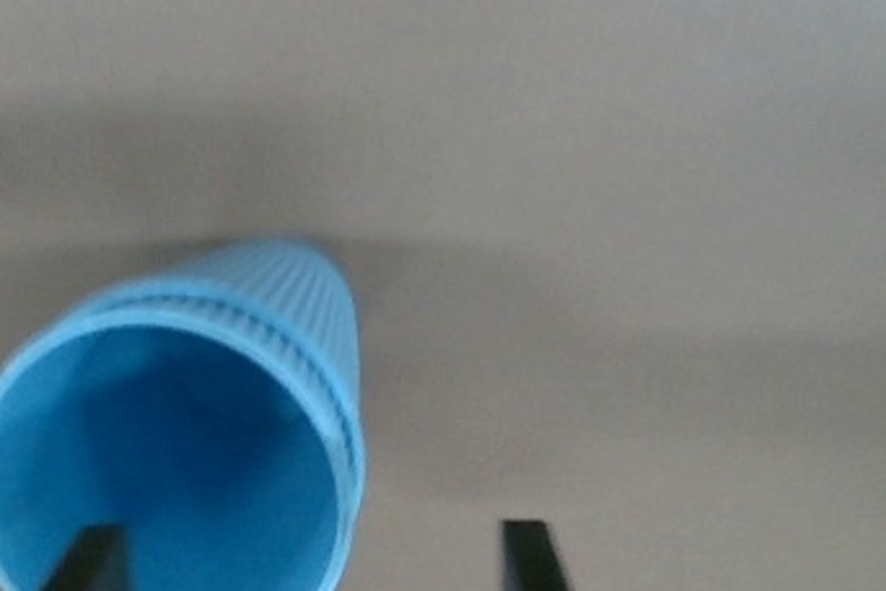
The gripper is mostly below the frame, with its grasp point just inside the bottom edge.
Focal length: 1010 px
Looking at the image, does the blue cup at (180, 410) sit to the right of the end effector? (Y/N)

N.

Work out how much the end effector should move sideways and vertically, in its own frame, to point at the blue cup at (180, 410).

5.0 cm left / 2.3 cm down.

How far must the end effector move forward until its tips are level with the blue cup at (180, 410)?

About 14.8 cm.

